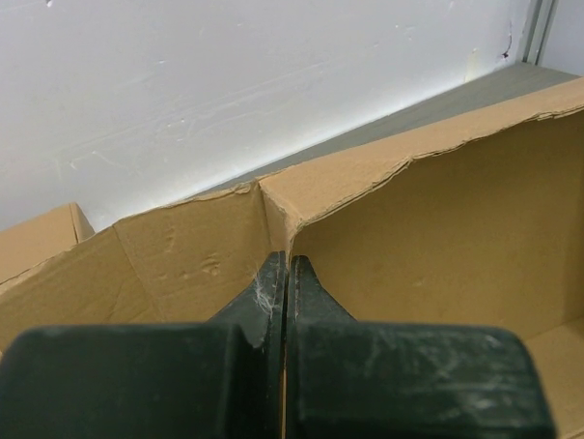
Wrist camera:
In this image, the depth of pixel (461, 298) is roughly 21.3 cm.
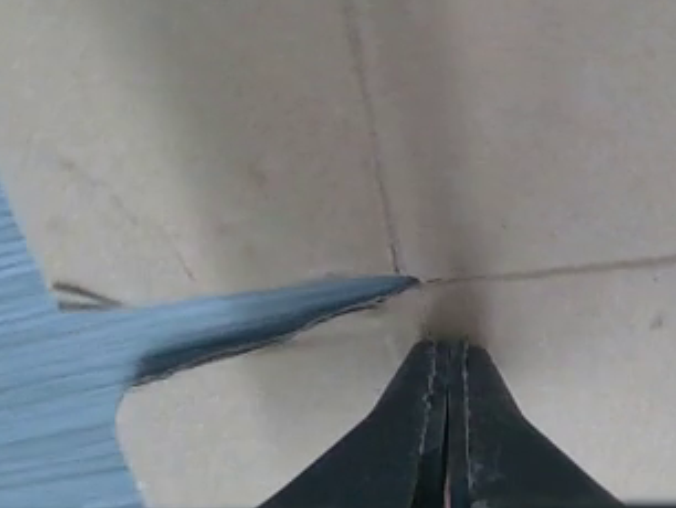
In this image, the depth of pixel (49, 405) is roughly 16.7 cm.
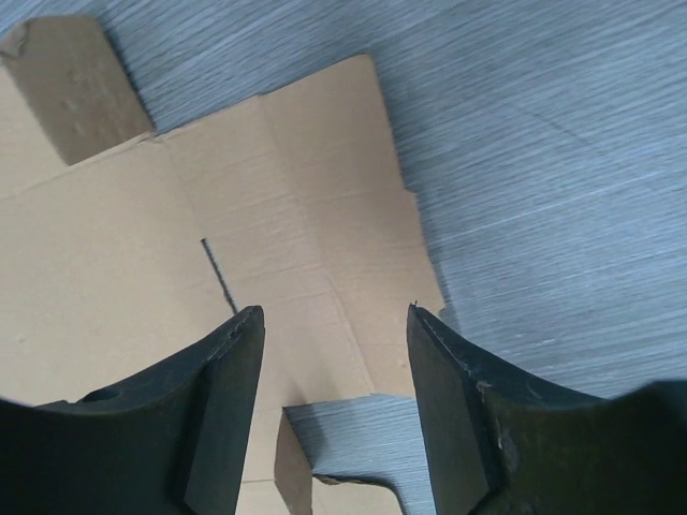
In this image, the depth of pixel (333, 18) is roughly 18.5 cm.
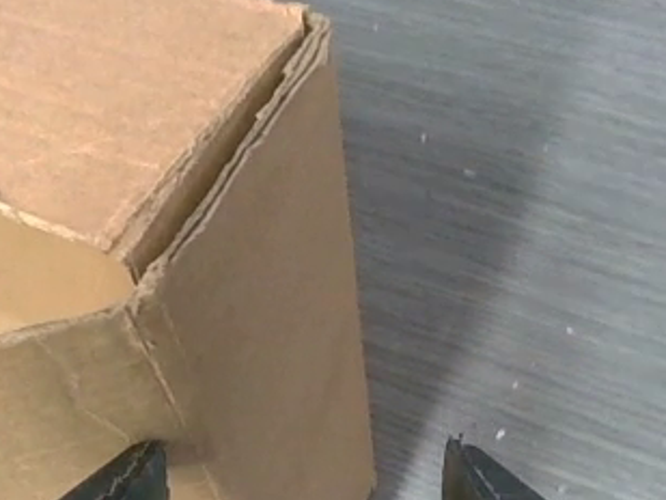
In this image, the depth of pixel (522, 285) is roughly 28.7 cm.
